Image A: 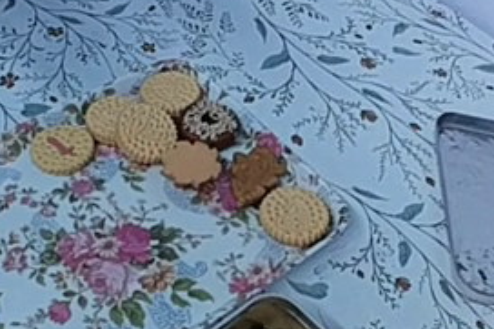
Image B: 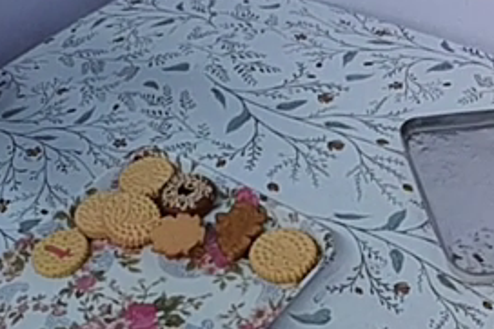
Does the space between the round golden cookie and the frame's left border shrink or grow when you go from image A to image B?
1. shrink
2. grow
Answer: 1
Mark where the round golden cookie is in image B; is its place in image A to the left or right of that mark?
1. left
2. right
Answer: 2
